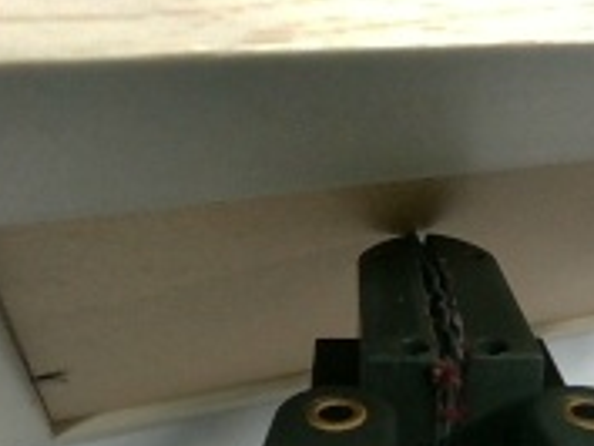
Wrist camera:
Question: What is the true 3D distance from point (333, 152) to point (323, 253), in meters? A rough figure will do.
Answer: About 0.05 m

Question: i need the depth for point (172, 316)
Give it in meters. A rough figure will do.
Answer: About 0.13 m

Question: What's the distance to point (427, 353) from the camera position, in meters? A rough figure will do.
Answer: About 0.08 m

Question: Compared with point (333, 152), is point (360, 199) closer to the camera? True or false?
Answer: False

